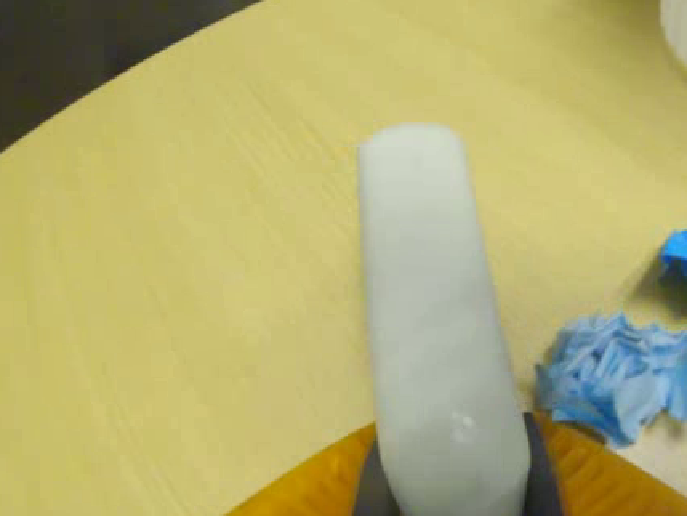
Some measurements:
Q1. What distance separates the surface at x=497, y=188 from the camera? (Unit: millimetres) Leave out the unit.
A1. 210

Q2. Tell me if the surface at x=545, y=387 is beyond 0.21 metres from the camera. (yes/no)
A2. No

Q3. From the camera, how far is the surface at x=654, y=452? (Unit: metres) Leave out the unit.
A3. 0.135

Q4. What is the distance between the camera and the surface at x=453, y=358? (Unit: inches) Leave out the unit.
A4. 4.9

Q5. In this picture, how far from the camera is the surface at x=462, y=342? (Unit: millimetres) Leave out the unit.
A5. 126

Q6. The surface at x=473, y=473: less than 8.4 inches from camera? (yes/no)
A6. Yes

